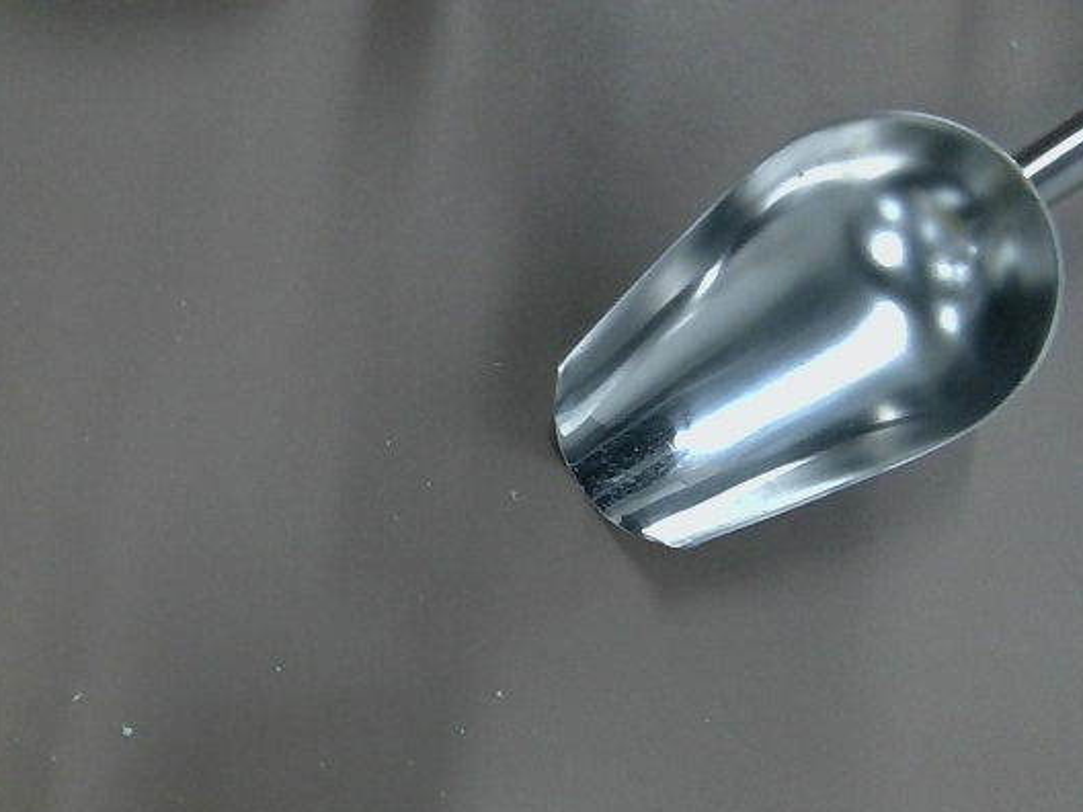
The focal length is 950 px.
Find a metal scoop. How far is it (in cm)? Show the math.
Position in the image: (811, 327)
Endpoints: (795, 141), (929, 452)
Size in pixels = √((929 − 795)² + (452 − 141)²) = 339 px
Actual size ≈ 9.8 cm
Depth = focal length × actual size ÷ size in pixels = 950 × 9.8 ÷ 339 = 27.5 cm
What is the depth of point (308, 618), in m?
0.302
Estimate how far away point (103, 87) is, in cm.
32.2
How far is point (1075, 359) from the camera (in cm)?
30.2
